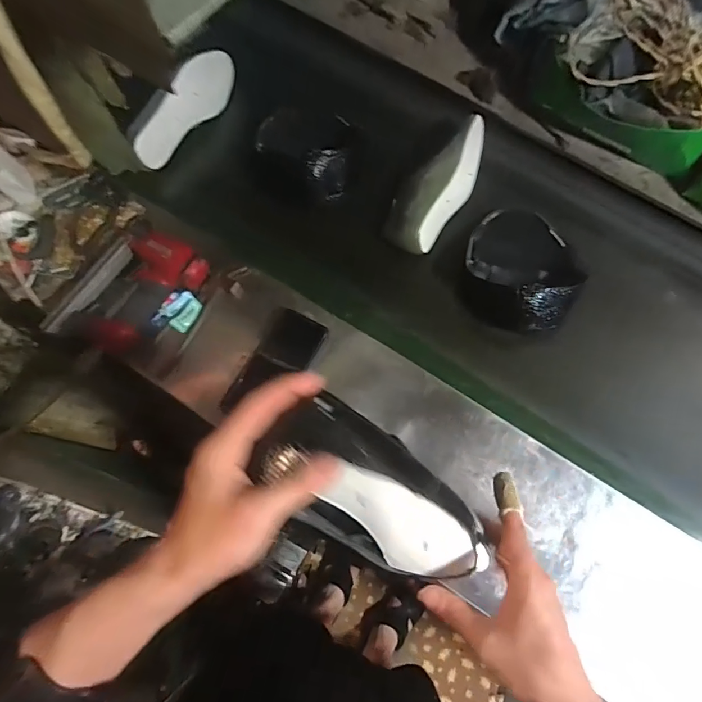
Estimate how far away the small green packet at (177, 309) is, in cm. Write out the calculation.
Edge pixels: (188, 291), (161, 330)
True size ≈ 6.8 cm
Apparent size = √((188 - 161)² + (330 - 291)²) = 47 px
Focal length ≈ 440 px
Depth = focal length × true size / apparent size = 440 × 6.8 / 47 = 63.7 cm
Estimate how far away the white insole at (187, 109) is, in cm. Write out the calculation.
Edge pixels: (232, 58), (136, 155)
True size ≈ 22.5 cm
Apparent size = √((232 - 136)² + (155 - 58)²) = 136 px
Depth = focal length × true size / apparent size = 440 × 22.5 / 136 = 72.8 cm
